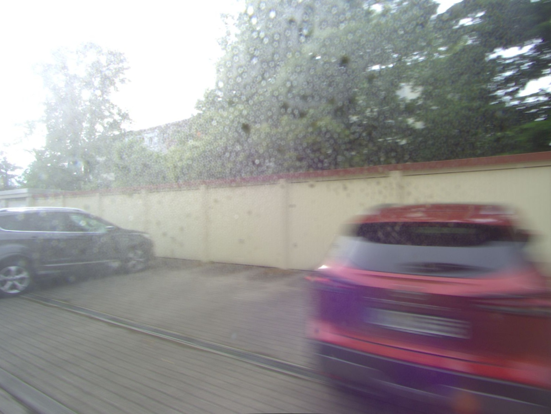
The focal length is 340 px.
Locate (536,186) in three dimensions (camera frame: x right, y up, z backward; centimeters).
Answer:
(463, 35, -589)

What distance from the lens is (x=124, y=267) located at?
28.5ft

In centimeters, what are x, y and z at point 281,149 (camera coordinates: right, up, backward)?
(25, 207, -1266)

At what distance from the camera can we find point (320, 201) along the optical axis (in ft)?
27.0

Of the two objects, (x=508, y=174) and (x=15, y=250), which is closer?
(x=508, y=174)

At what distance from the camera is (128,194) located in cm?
1259

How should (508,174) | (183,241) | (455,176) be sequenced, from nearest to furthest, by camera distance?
1. (508,174)
2. (455,176)
3. (183,241)

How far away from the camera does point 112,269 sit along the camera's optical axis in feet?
30.9

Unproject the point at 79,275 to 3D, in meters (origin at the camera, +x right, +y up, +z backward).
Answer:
(-4.97, -1.68, -8.68)

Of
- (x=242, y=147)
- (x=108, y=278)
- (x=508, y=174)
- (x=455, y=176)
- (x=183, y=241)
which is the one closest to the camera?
(x=508, y=174)

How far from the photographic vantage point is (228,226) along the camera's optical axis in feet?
32.4

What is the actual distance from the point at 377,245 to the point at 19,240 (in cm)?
721

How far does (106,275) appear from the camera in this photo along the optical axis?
28.3 ft

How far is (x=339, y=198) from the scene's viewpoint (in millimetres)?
7980

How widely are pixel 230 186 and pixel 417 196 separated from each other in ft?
16.8

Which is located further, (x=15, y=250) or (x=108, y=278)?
(x=108, y=278)

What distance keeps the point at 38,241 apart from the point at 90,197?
24.7ft

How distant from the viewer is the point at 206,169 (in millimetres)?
13247

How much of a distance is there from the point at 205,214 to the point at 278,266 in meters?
2.96

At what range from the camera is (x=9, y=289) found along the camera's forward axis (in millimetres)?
6668

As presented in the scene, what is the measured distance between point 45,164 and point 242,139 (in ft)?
89.4

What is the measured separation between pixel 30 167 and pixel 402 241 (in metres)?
46.6

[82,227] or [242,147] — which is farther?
[242,147]
